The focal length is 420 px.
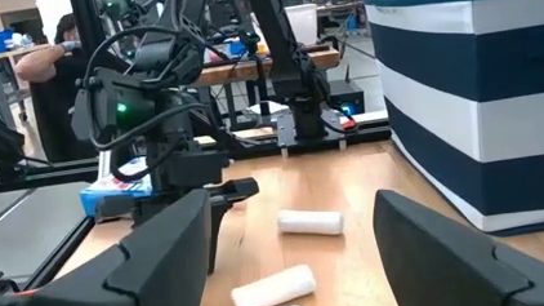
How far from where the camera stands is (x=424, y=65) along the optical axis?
0.471m

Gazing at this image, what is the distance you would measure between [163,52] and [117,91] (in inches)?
2.58

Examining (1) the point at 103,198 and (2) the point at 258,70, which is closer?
(1) the point at 103,198

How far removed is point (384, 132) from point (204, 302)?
48.2cm

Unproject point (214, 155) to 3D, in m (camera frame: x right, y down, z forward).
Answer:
(-0.061, 0.002, 0.445)

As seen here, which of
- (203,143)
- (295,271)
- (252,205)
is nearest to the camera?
(295,271)

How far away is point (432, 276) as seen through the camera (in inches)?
3.17

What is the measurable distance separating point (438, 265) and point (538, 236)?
445mm

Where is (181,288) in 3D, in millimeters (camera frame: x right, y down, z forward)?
(-17, 25, 78)

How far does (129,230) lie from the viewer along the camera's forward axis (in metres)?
0.591

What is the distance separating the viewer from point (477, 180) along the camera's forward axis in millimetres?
435

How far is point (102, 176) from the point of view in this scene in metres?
0.717

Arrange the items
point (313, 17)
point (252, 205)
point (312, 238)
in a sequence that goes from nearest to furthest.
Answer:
point (312, 238)
point (252, 205)
point (313, 17)

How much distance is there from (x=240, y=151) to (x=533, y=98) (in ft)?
1.633

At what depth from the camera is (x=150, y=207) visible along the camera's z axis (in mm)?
445

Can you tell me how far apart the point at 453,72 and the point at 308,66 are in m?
0.349

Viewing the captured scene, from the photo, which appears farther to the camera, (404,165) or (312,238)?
(404,165)

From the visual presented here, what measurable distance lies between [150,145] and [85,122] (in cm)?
6.9

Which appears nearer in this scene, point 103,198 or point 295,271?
point 295,271

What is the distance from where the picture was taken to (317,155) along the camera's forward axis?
75.4 cm

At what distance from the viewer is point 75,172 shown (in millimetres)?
816

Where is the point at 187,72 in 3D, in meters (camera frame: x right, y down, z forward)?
(-0.094, -0.089, 0.459)

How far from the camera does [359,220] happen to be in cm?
52.8
